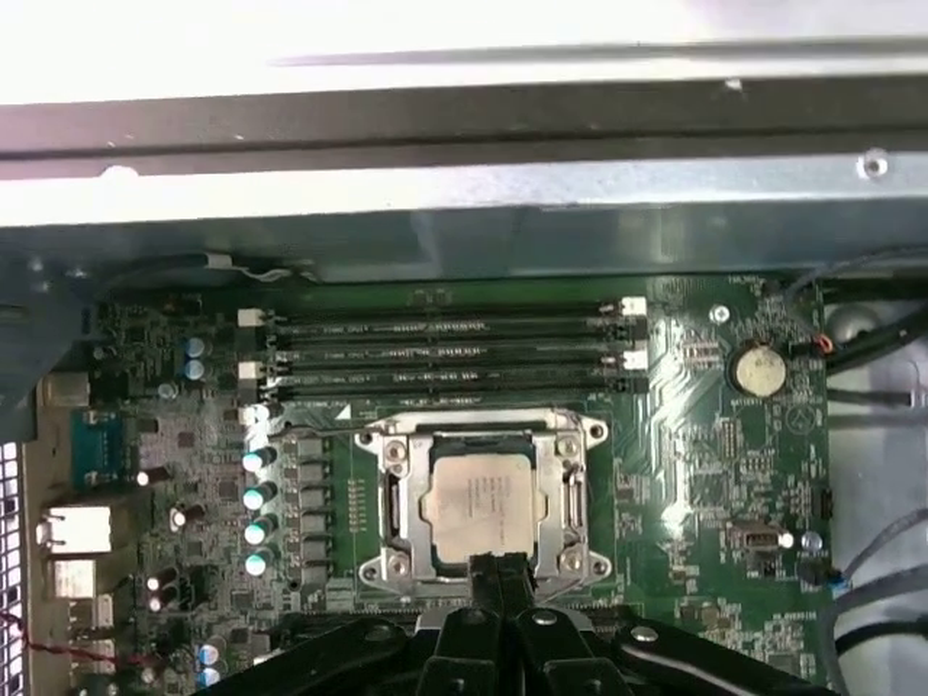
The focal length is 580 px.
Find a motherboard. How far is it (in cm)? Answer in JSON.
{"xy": [311, 448], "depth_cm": 22.9}
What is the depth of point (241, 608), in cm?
23.5
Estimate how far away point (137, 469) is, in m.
0.236
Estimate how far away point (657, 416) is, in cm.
23.5
